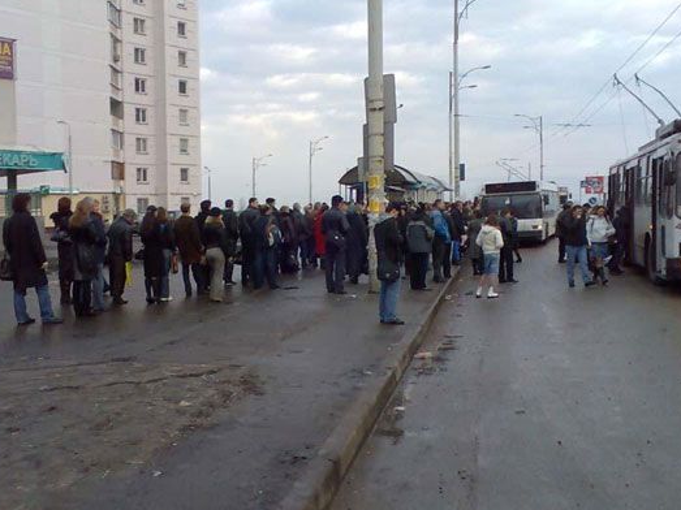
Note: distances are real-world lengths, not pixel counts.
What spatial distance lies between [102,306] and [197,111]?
61.4m

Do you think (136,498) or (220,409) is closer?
(136,498)

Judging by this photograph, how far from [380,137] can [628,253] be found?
8920 mm

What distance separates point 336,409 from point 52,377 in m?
2.80

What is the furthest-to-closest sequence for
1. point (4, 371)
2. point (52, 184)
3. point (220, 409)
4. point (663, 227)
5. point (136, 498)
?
point (52, 184)
point (663, 227)
point (4, 371)
point (220, 409)
point (136, 498)

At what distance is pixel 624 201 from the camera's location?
68.0 feet

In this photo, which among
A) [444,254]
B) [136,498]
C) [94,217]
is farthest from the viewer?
[444,254]

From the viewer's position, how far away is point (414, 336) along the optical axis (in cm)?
979

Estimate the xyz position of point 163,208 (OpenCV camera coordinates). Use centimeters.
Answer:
(-294, -77, 1299)

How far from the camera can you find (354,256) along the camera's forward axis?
16.2m

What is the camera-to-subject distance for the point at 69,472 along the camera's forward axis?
4711 mm

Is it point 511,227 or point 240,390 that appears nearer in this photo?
point 240,390

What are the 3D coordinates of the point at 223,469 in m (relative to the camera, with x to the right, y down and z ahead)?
(-0.72, 1.32, 4.86)

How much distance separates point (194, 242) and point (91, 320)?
283cm

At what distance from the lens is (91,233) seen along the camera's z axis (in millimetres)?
11020

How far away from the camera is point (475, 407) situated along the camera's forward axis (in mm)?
6901

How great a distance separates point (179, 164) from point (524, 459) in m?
66.6

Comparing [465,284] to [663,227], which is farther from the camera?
[465,284]

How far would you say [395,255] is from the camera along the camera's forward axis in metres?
10.5

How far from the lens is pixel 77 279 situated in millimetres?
11044

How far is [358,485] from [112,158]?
199ft

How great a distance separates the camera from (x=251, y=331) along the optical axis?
1019 centimetres

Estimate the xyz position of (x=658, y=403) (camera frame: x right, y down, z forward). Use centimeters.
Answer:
(275, 129, 687)
